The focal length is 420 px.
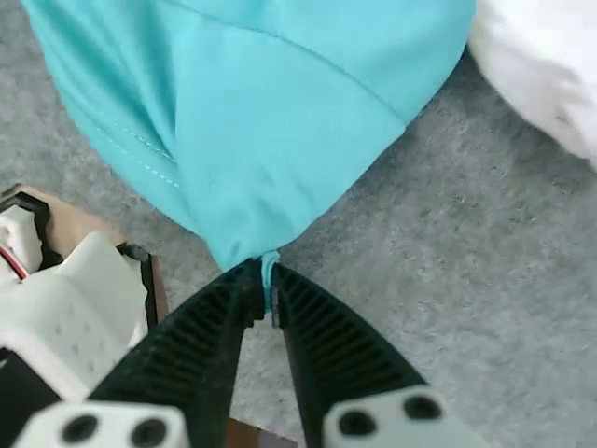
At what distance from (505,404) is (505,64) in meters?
0.24

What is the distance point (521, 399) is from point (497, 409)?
0.060 feet

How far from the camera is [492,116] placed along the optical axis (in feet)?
0.69

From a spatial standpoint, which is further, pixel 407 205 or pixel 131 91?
pixel 407 205

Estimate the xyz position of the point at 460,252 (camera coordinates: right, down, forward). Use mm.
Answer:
(95, 19, 242)

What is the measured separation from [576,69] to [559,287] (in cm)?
15.6

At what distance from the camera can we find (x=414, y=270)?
24.3cm

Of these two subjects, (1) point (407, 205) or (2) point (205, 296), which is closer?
(2) point (205, 296)

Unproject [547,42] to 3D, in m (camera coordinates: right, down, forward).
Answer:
(0.089, -0.062, 0.149)

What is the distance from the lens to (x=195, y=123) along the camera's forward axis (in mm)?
156

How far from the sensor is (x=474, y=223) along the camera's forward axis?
235mm

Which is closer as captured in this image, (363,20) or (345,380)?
(345,380)

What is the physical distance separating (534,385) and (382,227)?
172 mm

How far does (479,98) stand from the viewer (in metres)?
0.21

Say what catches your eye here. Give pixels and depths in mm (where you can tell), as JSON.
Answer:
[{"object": "teal shirt", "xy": [271, 122]}, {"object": "white shirt", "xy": [550, 76], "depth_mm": 158}]

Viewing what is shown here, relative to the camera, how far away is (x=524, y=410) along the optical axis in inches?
11.86

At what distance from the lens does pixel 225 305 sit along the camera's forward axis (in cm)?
11.4

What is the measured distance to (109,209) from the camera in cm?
20.9
